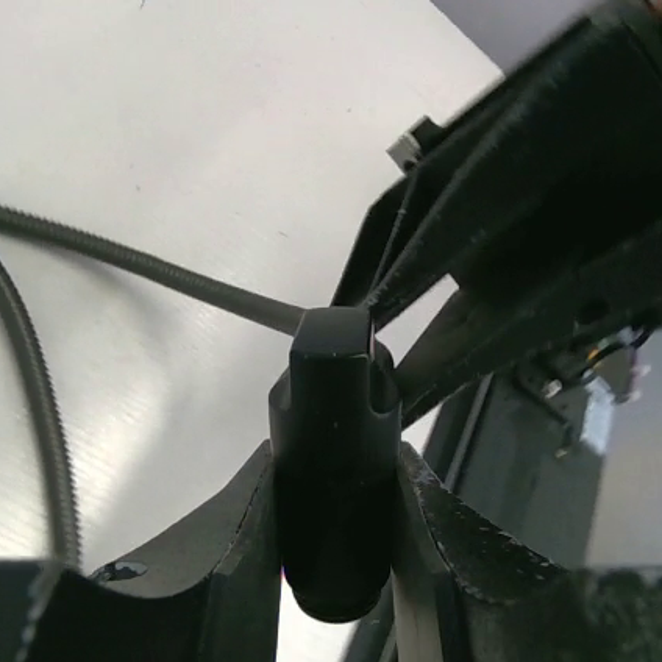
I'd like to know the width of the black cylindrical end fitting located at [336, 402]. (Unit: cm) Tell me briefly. roughly 2 cm
